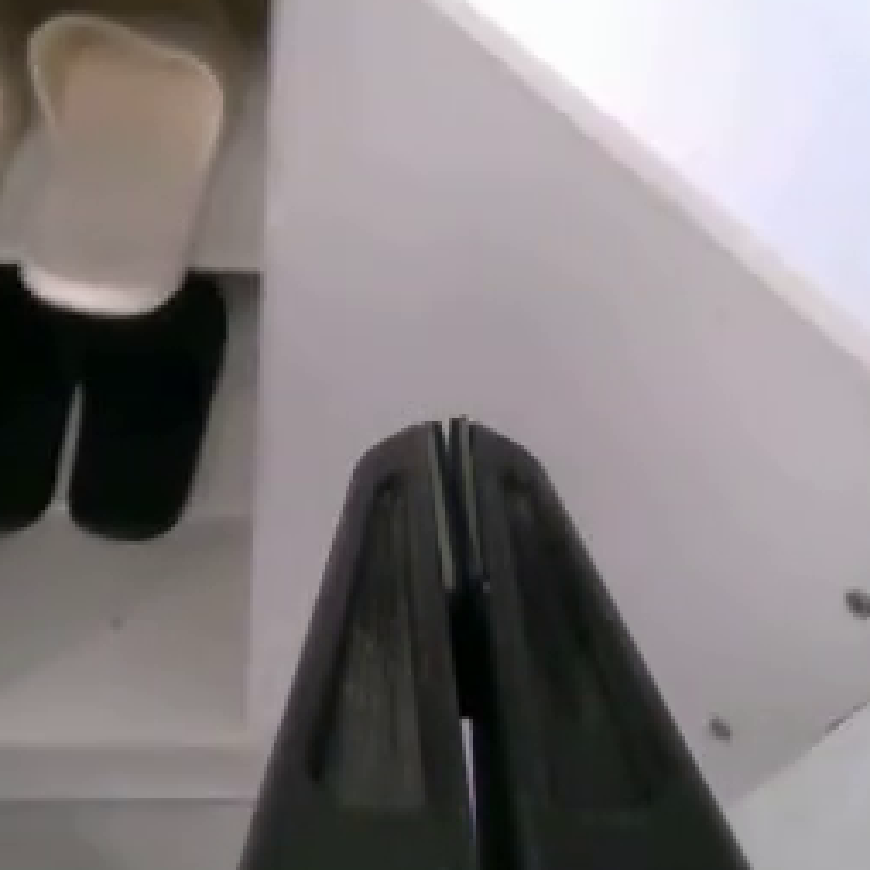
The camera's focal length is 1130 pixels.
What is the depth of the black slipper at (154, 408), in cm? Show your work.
True span ~ 8.5 cm
Opposite edges: (83, 405), (207, 411)
Span in pixels = sqrt((207 - 83)**2 + (411 - 405)**2) = 124 px
Depth = focal length * true span / span in pixels = 1130 * 8.5 / 124 = 77.5 cm
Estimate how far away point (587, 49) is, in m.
0.771
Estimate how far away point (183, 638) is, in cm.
103.5
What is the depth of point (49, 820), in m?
1.083
